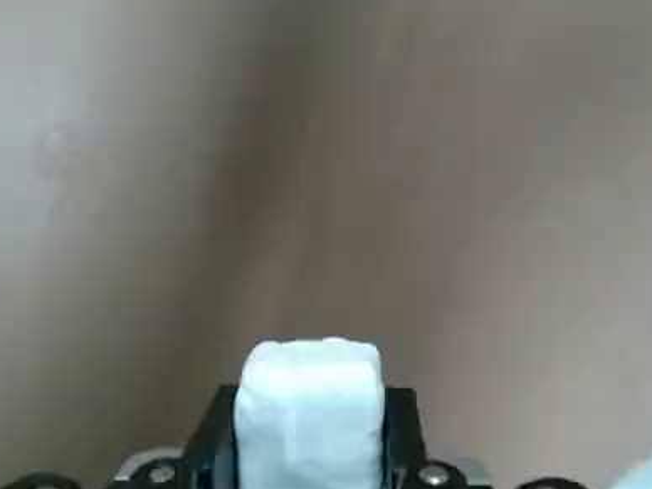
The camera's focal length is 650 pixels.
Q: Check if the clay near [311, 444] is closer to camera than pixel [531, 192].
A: Yes.
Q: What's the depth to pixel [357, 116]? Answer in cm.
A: 36.2 cm.
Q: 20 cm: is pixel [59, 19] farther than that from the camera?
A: Yes.
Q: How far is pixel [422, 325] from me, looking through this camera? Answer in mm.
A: 391 mm.
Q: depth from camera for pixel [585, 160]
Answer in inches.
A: 14.4 in.
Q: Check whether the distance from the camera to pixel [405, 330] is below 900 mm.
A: Yes.
